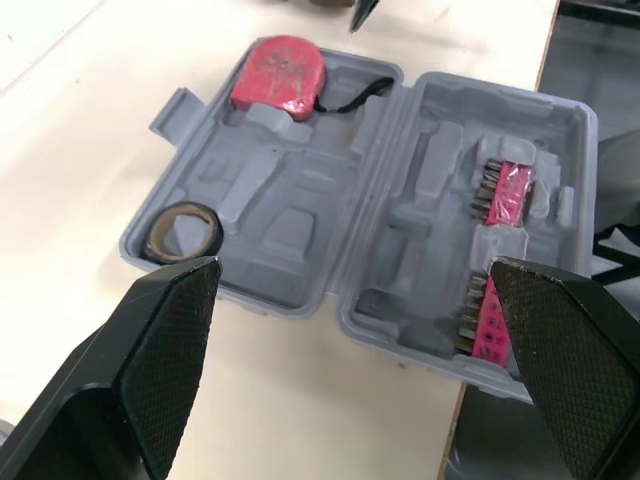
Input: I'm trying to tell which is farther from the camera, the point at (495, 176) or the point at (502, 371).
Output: The point at (495, 176)
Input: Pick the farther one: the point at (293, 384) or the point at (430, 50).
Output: The point at (430, 50)
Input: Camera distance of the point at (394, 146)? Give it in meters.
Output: 0.249 metres
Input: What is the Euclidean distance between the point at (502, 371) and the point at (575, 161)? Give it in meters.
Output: 0.152 metres
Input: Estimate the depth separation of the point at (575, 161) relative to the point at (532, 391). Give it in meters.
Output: 0.166 metres
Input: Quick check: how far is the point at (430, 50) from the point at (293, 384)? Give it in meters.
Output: 0.282 metres
